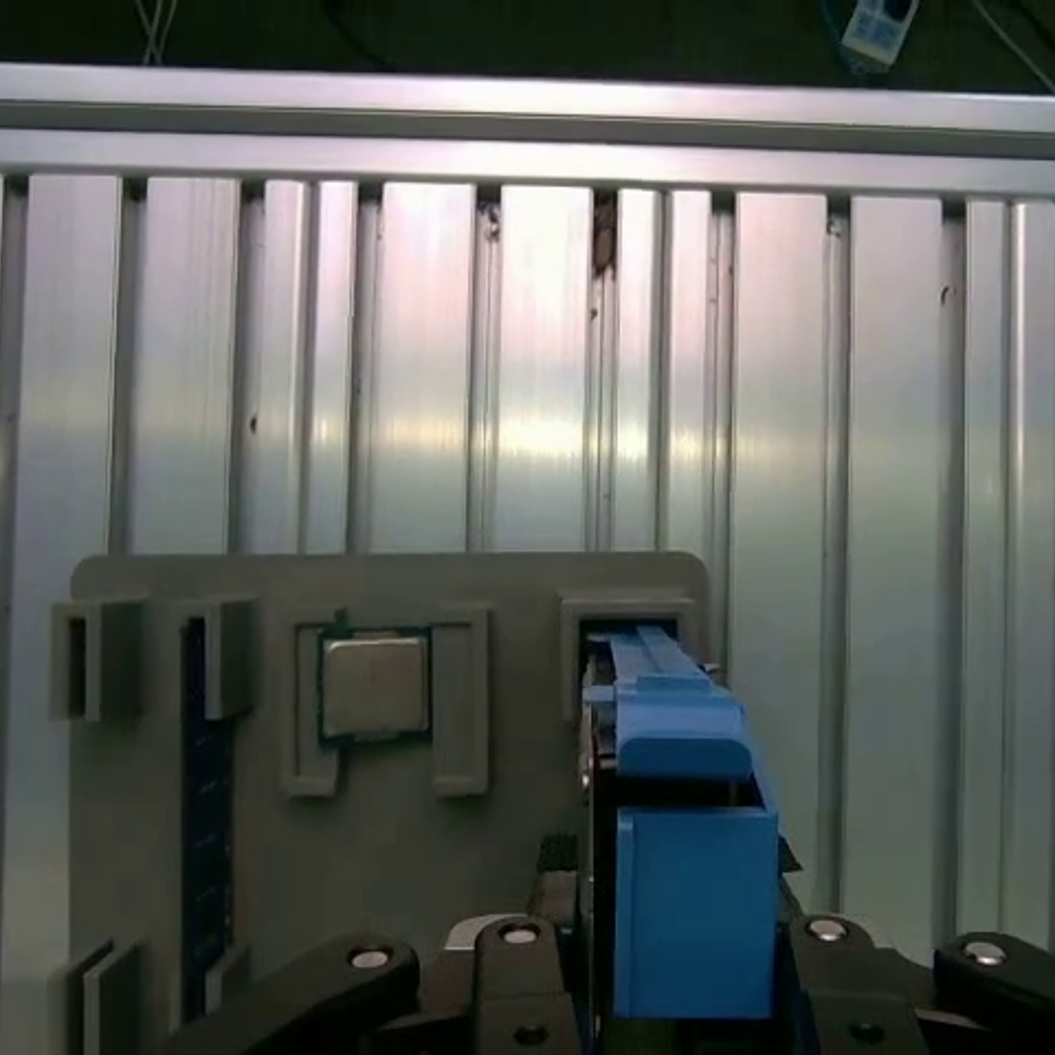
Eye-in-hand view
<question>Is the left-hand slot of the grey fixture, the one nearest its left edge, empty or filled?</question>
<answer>It looks empty</answer>
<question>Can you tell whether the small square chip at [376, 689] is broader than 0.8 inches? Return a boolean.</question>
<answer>true</answer>
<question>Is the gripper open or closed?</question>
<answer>Closed on a blue object</answer>
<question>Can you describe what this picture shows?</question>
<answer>A black robot gripper holds a blue part at a grey fixture that also holds a square metal-topped chip and a long dark blue strip, all on a ribbed silver metal surface.</answer>
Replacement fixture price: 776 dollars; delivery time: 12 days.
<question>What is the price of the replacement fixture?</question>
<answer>776 dollars</answer>
